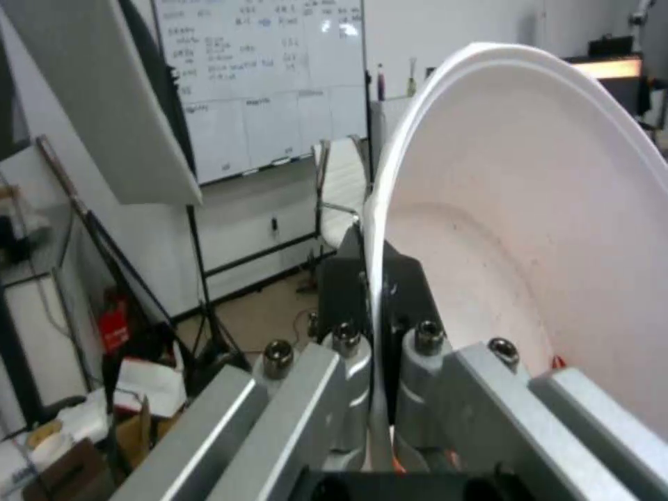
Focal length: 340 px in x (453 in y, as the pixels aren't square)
- Say the depth of pixel (625,301). (in centimetres)
- Approximately 21 centimetres
- What is the range offset of pixel (258,220) behind pixel (120,312) in centimetres?
- Approximately 76 centimetres
- When you look at this photo, can you tell me which of the two, pixel (51,291) or pixel (197,77), is positioned farther away from the camera that took it?
- Pixel (197,77)
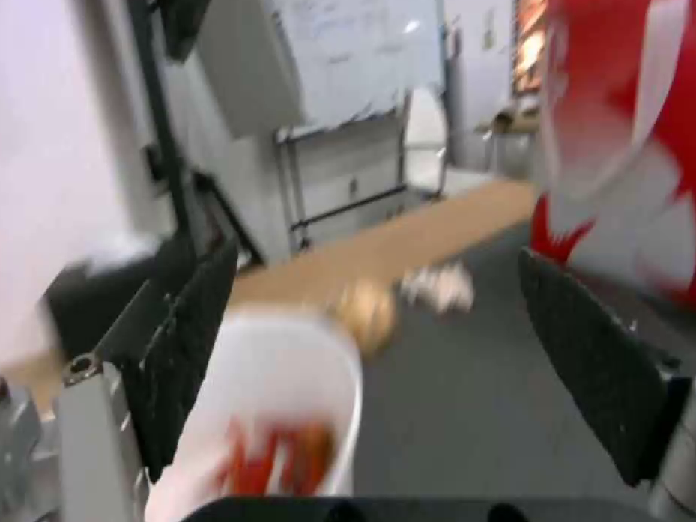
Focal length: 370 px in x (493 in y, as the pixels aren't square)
- Say the depth of pixel (372,174). (in centimetres)
- Approximately 339 centimetres
- When you look at this photo, can you tell me which of the two, pixel (640,30) or pixel (279,196), is positioned farther away from the camera that took it?
- Pixel (279,196)
